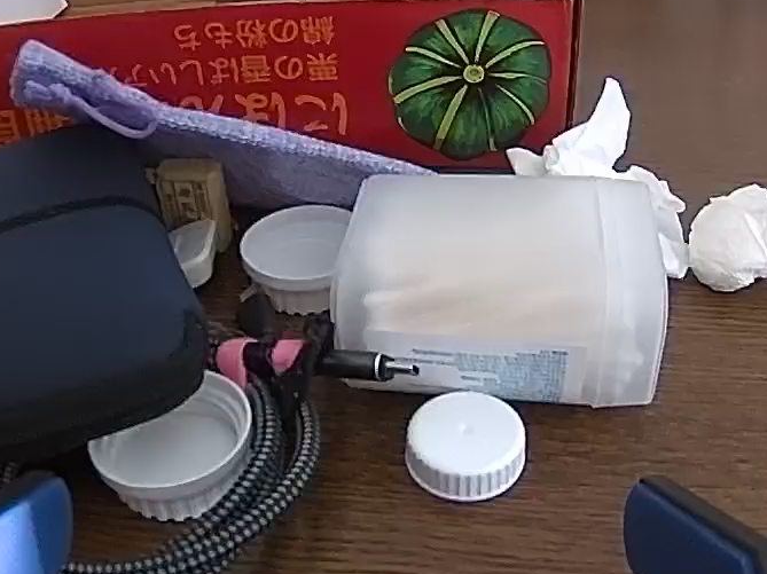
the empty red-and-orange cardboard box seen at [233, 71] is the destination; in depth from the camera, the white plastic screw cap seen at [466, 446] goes farther
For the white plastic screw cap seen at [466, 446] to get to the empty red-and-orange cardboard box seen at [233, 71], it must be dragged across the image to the left.
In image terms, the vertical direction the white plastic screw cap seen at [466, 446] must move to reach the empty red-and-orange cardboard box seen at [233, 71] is up.
